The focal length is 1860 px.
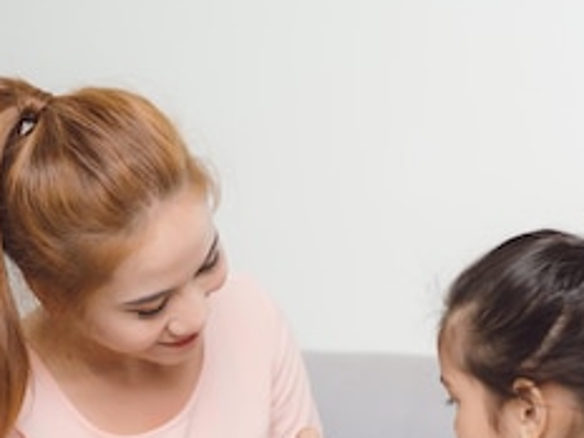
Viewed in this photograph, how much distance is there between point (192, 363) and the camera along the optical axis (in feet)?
6.68

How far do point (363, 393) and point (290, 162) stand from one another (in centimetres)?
48

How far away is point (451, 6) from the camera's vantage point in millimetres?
2608

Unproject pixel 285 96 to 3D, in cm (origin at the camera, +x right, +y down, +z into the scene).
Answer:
(-1, -18, 276)

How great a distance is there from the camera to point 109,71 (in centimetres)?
295

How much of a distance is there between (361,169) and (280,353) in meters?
0.64

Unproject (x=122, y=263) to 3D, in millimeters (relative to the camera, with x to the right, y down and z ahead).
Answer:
(-164, 42, 1796)

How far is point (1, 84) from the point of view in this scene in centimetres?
192

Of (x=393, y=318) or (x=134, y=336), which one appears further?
(x=393, y=318)

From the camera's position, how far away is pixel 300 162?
108 inches

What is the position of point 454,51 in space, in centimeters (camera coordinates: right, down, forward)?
(22, -23, 260)

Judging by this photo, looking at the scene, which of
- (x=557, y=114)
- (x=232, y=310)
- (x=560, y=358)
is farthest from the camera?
(x=557, y=114)

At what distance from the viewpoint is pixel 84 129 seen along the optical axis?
1.83 m

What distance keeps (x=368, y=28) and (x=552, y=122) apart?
0.33 m

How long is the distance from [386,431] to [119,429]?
51cm

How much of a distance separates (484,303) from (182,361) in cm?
43

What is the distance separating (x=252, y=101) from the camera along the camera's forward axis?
2787 millimetres

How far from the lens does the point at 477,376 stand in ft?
5.57

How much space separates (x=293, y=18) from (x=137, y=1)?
11.8 inches

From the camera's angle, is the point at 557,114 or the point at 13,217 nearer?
the point at 13,217

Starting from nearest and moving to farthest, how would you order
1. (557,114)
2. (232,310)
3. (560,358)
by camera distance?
(560,358), (232,310), (557,114)

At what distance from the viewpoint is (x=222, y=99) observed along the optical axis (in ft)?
9.24
